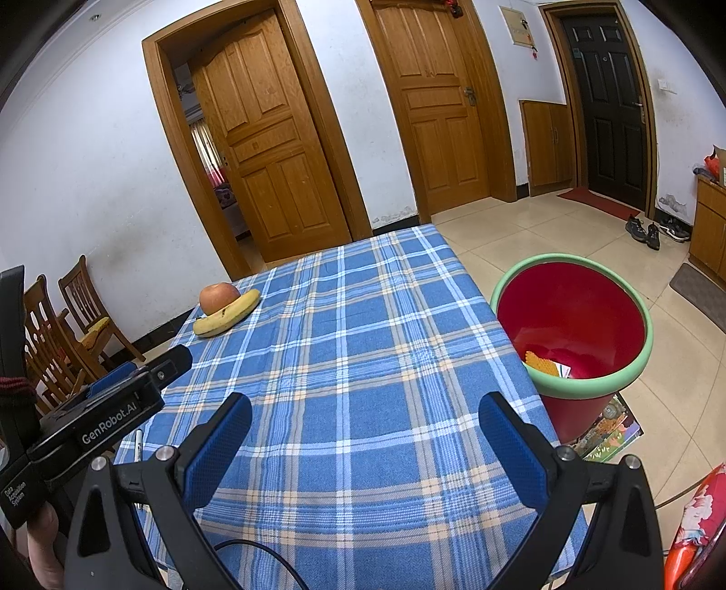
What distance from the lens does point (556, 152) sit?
5.819 ft

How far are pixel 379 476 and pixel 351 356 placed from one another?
0.142m

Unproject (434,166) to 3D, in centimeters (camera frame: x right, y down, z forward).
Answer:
(53.8, -114.2, 187.1)

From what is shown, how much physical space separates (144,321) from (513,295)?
7.133 feet

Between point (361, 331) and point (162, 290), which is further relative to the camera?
point (162, 290)

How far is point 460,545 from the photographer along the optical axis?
13.1 cm

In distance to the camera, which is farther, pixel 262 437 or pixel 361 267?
pixel 361 267

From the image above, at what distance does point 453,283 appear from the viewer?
0.356 metres

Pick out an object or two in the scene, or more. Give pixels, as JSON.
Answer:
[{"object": "trash bin", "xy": [635, 359]}, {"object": "colourful printed booklet", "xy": [610, 431]}, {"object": "thin dark cable", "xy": [277, 556]}]

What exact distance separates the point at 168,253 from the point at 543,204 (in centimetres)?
278.6

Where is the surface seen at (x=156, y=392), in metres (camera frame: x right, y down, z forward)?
(-0.098, 0.037, 0.101)

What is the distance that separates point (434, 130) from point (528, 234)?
3.421 ft

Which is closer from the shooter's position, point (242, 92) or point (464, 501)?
point (464, 501)

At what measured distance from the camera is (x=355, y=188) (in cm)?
159.3

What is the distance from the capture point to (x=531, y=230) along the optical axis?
1.522 metres

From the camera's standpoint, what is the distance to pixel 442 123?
1.691 metres

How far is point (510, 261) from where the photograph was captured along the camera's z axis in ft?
4.333

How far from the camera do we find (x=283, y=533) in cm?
16.4
